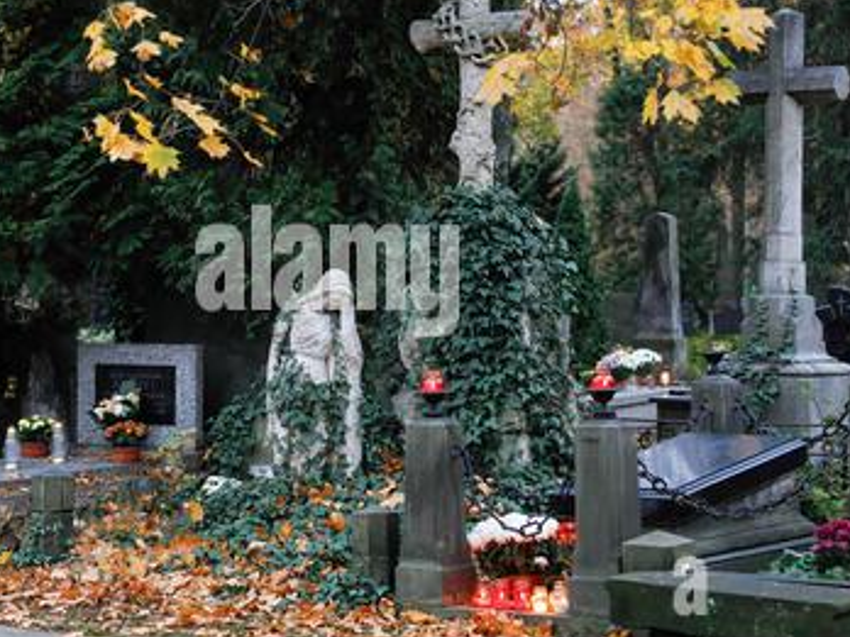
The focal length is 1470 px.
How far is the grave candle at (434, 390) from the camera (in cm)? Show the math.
Edge pixels: (432, 368), (432, 417)
Physical size ~ 29.7 cm
Size in the image = 417 - 368 = 49 px
Distance = focal length * physical size / size in the image = 1470 * 29.7 / 49 = 891.0 cm
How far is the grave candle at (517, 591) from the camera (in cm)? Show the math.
Edge pixels: (495, 593), (533, 593)
Physical size ~ 22.1 cm
Size in the image = 533 - 495 = 38 px
Distance = focal length * physical size / size in the image = 1470 * 22.1 / 38 = 854.9 cm
